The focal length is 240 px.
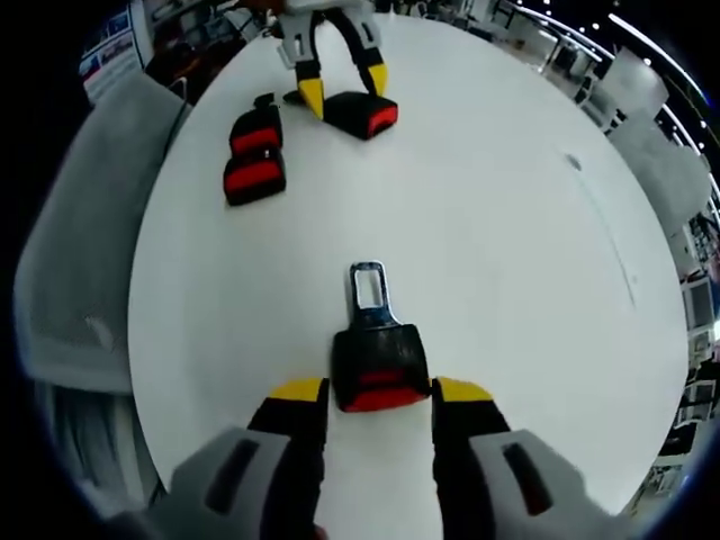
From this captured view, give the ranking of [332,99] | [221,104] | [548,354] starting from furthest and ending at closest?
1. [221,104]
2. [332,99]
3. [548,354]

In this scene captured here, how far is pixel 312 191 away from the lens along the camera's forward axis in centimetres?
17.9

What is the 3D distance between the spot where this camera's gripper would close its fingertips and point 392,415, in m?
0.025

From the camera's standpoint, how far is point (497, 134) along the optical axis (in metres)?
0.239

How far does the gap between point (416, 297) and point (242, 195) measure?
150 mm

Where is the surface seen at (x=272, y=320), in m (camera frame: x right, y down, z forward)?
(-0.060, 0.028, 0.141)

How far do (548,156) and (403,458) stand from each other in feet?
1.313

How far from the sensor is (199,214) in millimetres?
166

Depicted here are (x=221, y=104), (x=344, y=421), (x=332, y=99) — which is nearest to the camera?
(x=344, y=421)

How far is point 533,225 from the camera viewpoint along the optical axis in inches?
7.35

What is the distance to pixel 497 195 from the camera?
19.5 centimetres

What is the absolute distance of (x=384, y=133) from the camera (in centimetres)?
21.2

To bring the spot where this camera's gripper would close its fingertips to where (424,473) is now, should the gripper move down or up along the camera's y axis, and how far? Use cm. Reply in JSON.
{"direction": "down", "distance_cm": 6.6}

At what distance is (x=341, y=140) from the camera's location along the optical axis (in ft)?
0.671

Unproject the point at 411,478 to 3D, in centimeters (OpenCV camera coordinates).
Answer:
(2.8, 13.1, 11.0)

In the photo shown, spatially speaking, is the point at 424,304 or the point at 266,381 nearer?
the point at 266,381

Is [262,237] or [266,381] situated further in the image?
[262,237]

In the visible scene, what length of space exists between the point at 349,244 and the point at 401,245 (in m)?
0.036

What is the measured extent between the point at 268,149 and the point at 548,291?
263 millimetres

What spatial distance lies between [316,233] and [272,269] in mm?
40

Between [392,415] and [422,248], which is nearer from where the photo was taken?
[392,415]

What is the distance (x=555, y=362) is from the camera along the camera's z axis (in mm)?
141

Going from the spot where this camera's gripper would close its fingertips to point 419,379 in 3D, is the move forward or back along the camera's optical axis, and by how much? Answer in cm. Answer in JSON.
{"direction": "back", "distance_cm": 2.0}

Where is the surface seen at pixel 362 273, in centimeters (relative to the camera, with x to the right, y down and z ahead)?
(-0.3, -0.1, 15.7)

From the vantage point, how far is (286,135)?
0.205 m

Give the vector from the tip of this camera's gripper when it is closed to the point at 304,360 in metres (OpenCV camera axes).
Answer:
(-0.042, -0.010, 0.009)
